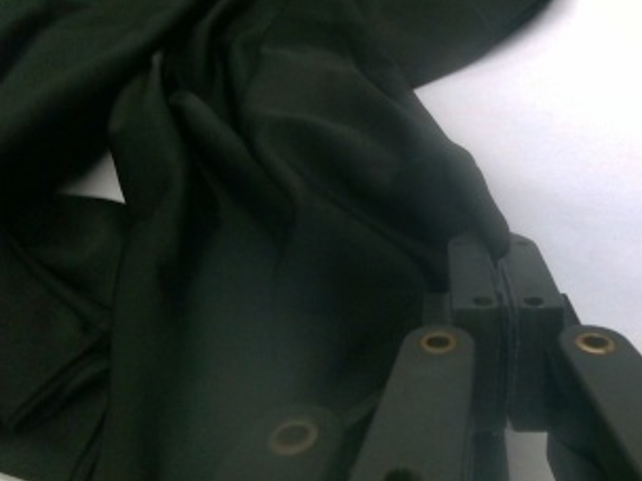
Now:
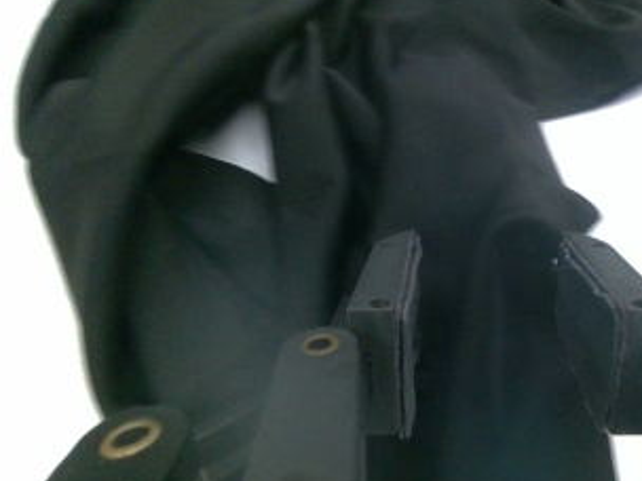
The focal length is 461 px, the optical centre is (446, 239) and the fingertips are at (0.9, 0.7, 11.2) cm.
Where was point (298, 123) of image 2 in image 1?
[137, 143]
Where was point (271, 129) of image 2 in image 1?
[113, 156]
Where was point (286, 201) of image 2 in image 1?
[139, 219]
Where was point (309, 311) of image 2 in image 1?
[144, 309]
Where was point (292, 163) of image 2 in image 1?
[134, 180]
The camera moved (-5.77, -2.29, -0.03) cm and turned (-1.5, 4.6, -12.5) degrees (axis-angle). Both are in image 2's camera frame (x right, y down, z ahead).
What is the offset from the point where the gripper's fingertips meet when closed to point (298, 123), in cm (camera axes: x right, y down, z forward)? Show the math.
In image 1: (137, 143)
Lens distortion: small
With the camera's turn undone = (137, 143) rotated by (1.5, -4.6, 12.5) degrees = (110, 51)
Parallax in x = 110 − 298 = -188 px
Pixels from centre = 110 − 446 = -336 px
Depth = (focal length × move right − pixels from centre × move ahead) ÷ parallax = (461 × (-5.77) − (-336) × (-0.03)) ÷ (-188) = (-2659.97 − 10.08) ÷ (-188) = -2670.05 ÷ (-188) = 14.2 cm
Right of the camera = (x − centre x) × depth ÷ focal length = (298 − 446) × 14.2 ÷ 461 = -4.6 cm
Down from the camera = (y − centre y) × depth ÷ focal length = (123 − 239) × 14.2 ÷ 461 = -3.6 cm
Offset = (right, down, depth) − fingertips = (-4.6, -3.6, 14.2) − (0.9, 0.7, 11.2) = (-5.5, -4.3, 3.0) cm
Between the fingers? no
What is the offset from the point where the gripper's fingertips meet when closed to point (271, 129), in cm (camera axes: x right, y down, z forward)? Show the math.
In image 1: (113, 156)
Lens distortion: small
With the camera's turn undone = (113, 156) rotated by (1.5, -4.6, 12.5) degrees = (80, 58)
Parallax in x = 80 − 271 = -191 px
Pixels from centre = 80 − 446 = -366 px
Depth = (focal length × move right − pixels from centre × move ahead) ÷ parallax = (461 × (-5.77) − (-366) × (-0.03)) ÷ (-191) = (-2659.97 − 10.98) ÷ (-191) = -2670.95 ÷ (-191) = 14.0 cm
Right of the camera = (x − centre x) × depth ÷ focal length = (271 − 446) × 14.0 ÷ 461 = -5.3 cm
Down from the camera = (y − centre y) × depth ÷ focal length = (129 − 239) × 14.0 ÷ 461 = -3.3 cm
Offset = (right, down, depth) − fingertips = (-5.3, -3.3, 14.0) − (0.9, 0.7, 11.2) = (-6.2, -4.0, 2.8) cm
Between the fingers? no
